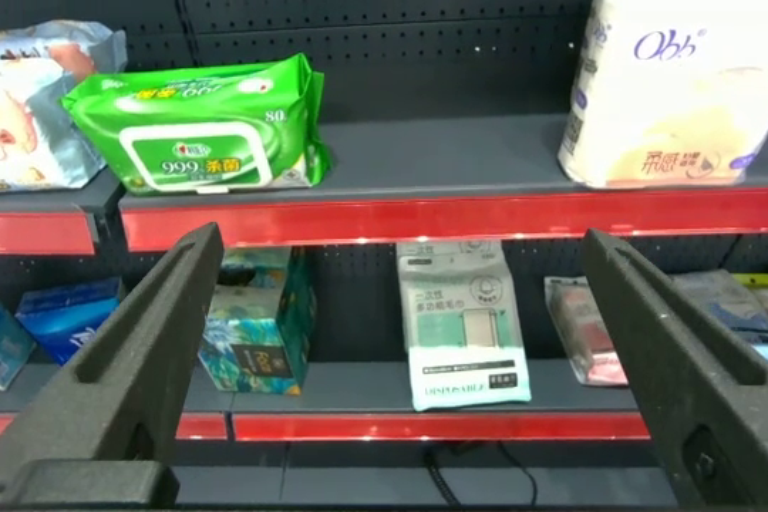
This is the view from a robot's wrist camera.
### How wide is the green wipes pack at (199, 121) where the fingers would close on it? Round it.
10 cm.

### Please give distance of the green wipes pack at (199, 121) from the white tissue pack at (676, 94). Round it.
36 cm.

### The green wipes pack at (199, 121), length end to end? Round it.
18 cm.

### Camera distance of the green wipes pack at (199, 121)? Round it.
37 cm.

